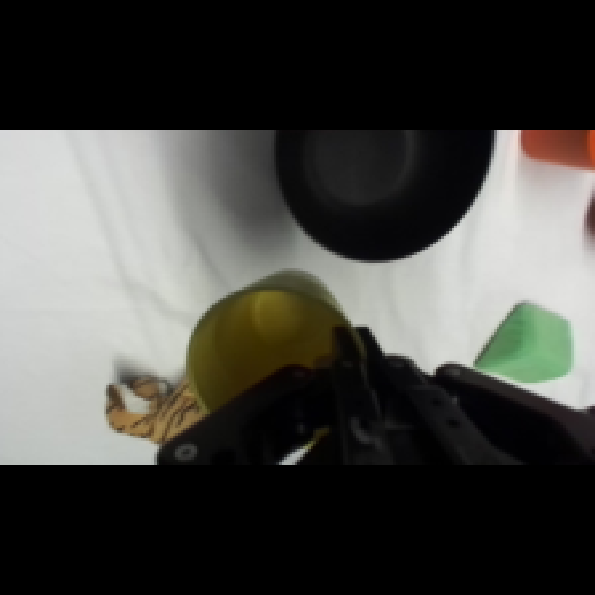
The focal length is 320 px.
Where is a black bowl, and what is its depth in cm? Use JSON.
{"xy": [386, 187], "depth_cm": 31.1}
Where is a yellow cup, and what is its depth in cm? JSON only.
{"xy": [266, 333], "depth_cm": 20.3}
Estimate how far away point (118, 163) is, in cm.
27.5
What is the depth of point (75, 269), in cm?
30.3
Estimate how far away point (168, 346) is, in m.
0.344
